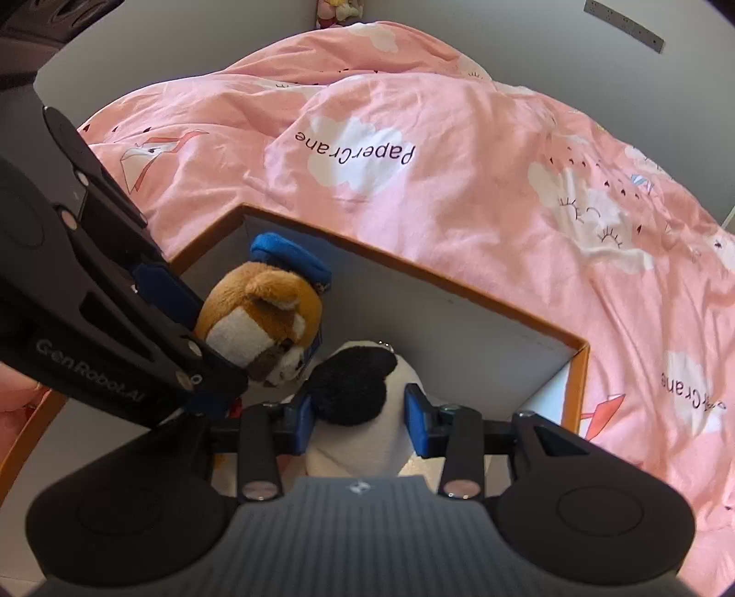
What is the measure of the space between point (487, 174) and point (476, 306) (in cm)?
25.3

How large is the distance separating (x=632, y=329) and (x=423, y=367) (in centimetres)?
27.5

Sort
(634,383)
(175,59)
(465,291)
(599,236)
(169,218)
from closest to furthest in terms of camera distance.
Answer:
(465,291) < (634,383) < (169,218) < (599,236) < (175,59)

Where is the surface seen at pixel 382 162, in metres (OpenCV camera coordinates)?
(0.024, -0.168, 0.369)

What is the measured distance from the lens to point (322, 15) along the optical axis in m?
1.432

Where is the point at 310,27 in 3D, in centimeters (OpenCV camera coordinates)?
(-30.6, -167.5, 151.5)

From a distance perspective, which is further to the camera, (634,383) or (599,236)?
(599,236)

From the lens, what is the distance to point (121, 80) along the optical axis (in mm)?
891

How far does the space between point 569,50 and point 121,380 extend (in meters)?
1.945

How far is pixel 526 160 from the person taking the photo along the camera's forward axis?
40.2 centimetres

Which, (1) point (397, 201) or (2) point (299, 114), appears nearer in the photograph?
(1) point (397, 201)

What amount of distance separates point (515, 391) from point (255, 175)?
1.159 feet

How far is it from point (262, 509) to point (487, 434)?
0.201 feet

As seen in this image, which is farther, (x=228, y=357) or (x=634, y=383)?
(x=634, y=383)

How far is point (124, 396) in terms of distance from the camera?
0.223 feet

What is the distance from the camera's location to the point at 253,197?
1.159 feet

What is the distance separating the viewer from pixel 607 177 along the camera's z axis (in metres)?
0.430

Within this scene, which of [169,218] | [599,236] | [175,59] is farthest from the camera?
[175,59]

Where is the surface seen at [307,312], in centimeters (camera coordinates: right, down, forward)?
(-2.5, 0.1, 15.8)

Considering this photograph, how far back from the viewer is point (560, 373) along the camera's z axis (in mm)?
172

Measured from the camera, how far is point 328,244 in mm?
188

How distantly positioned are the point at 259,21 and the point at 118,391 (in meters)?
1.957

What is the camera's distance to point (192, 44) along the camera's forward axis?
104.8cm
